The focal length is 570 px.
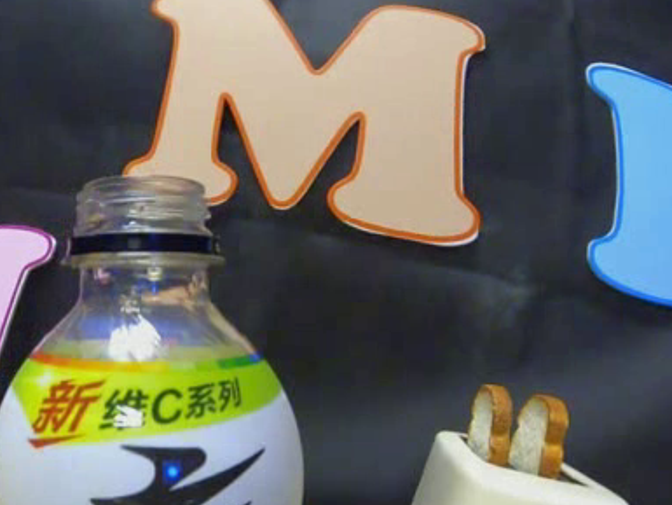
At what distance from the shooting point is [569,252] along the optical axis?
0.46m

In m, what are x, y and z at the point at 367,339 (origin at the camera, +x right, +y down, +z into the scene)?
(0.027, 0.081, 0.463)

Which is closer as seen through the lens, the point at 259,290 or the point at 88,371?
the point at 88,371

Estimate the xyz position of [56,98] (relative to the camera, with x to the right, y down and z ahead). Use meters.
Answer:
(-0.275, -0.202, 0.524)

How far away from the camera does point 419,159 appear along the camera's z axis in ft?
1.56

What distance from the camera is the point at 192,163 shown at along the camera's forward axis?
49.1 centimetres

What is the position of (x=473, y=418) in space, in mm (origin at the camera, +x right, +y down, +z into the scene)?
(99, 119, 359)

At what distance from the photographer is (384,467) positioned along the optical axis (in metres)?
0.44

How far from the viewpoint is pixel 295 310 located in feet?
1.54

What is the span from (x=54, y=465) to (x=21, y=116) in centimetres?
58.8

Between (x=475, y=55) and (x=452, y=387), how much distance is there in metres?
0.34

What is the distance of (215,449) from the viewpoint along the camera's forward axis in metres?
0.07

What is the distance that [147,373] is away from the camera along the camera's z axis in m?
0.07

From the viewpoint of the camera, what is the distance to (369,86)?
49.0cm

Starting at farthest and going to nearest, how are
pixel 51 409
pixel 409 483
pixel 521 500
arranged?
pixel 409 483
pixel 521 500
pixel 51 409

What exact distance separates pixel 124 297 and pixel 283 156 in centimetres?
41.4

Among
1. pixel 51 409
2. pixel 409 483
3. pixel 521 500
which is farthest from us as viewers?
pixel 409 483

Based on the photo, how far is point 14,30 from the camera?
0.55 metres

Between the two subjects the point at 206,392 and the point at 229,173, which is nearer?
the point at 206,392

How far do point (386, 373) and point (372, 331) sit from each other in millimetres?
41

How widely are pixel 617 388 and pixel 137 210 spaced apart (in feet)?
1.57

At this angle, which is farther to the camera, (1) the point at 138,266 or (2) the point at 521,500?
(2) the point at 521,500

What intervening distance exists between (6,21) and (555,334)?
70.5 cm
